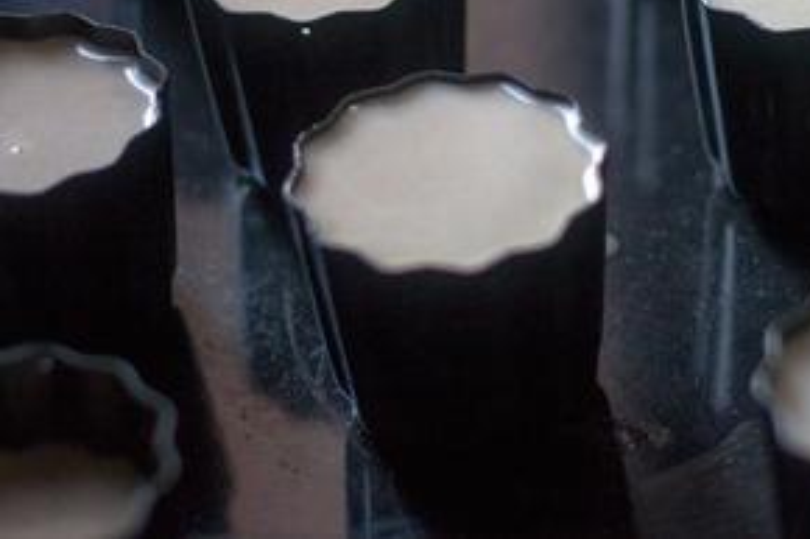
<question>Less than 1000mm between the lens and the fluted copper mold at (467, 316)? Format: JSON</question>
<answer>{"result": true}</answer>
<question>Let me check the distance from the surface at (336, 180) to the fluted copper mold at (467, 316). (in millimeters) Roughly is fine. Format: JSON</question>
<answer>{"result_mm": 45}</answer>
<question>What is the Euclidean distance between the surface at (576, 328) and the surface at (749, 129), in millimeters? Roughly is fine. Format: JSON</question>
<answer>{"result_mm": 64}</answer>
<question>Where along the depth axis is the surface at (749, 129), counting from the camera, in millimeters? Roughly is fine. Format: JSON</question>
<answer>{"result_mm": 710}</answer>
